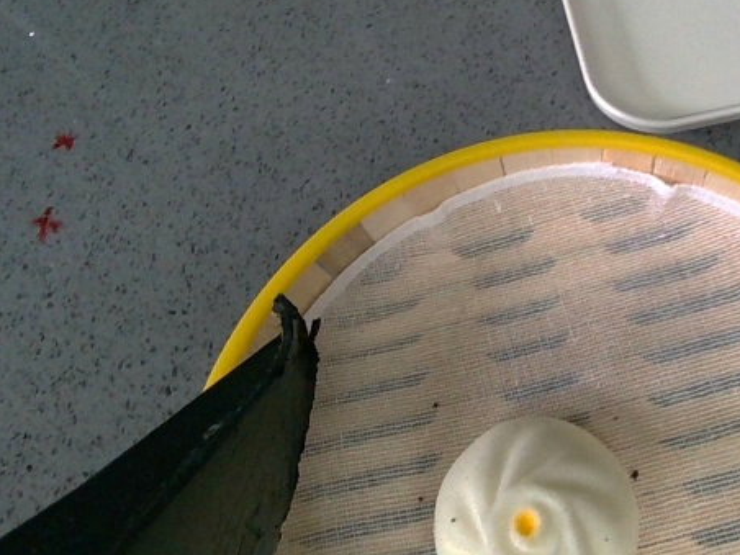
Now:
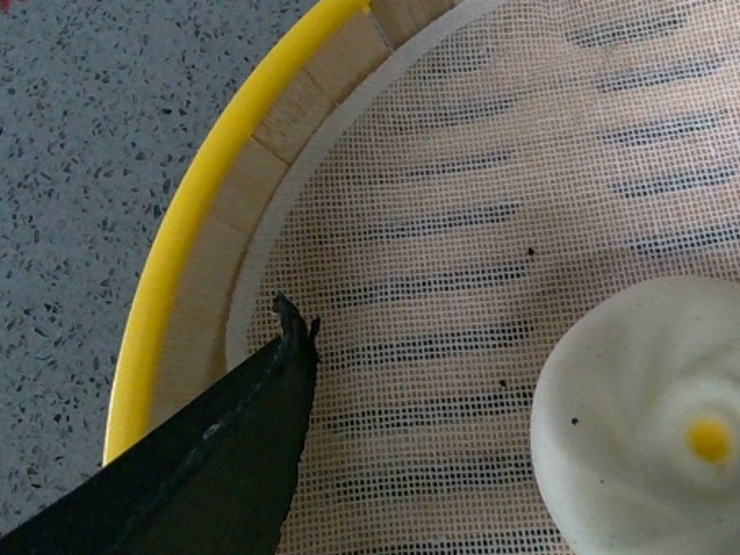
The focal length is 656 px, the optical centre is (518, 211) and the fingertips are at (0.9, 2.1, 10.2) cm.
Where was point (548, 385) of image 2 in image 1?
[441, 497]
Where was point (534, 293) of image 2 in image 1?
[438, 434]
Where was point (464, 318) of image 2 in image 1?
[393, 456]
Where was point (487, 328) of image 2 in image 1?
[408, 461]
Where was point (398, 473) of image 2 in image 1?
out of view
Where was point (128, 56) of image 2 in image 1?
[140, 271]
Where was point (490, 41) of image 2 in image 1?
[401, 260]
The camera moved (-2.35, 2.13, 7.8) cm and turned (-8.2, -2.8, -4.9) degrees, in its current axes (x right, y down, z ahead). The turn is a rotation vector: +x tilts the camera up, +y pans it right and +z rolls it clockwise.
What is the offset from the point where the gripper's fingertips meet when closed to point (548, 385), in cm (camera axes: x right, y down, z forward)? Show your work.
Match in image 1: (441, 497)
Lens distortion: small
Without the rotation = (441, 497) rotated by (8.2, 2.8, 4.9) degrees = (457, 384)
Shift in x = 457 − 548 = -91 px
Pixels from centre = 457 − 518 = -61 px
Depth = (focal length × move right − pixels from centre × move ahead) ÷ shift = (656 × (-2.35) − (-61) × 7.8) ÷ (-91) = (-1541.6 − (-475.8)) ÷ (-91) = -1065.8 ÷ (-91) = 11.7 cm
Right of the camera = (x − centre x) × depth ÷ focal length = (548 − 518) × 11.7 ÷ 656 = 0.5 cm
Down from the camera = (y − centre y) × depth ÷ focal length = (385 − 211) × 11.7 ÷ 656 = 3.1 cm
From the fingertips = (right, down, depth) − fingertips = (0.5, 3.1, 11.7) − (0.9, 2.1, 10.2) = (-0.4, 1.0, 1.5) cm
Between the fingers? maybe
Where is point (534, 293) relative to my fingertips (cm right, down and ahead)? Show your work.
Match in image 1: (438, 434)
Lens distortion: small
Without the rotation = (438, 434) rotated by (8.2, 2.8, 4.9) degrees = (459, 327)
Shift in x = 459 − 534 = -75 px
Pixels from centre = 459 − 518 = -59 px
Depth = (focal length × move right − pixels from centre × move ahead) ÷ shift = (656 × (-2.35) − (-59) × 7.8) ÷ (-75) = (-1541.6 − (-460.2)) ÷ (-75) = -1081.4 ÷ (-75) = 14.4 cm
Right of the camera = (x − centre x) × depth ÷ focal length = (534 − 518) × 14.4 ÷ 656 = 0.4 cm
Down from the camera = (y − centre y) × depth ÷ focal length = (293 − 211) × 14.4 ÷ 656 = 1.8 cm
From the fingertips = (right, down, depth) − fingertips = (0.4, 1.8, 14.4) − (0.9, 2.1, 10.2) = (-0.5, -0.3, 4.2) cm
Between the fingers? no
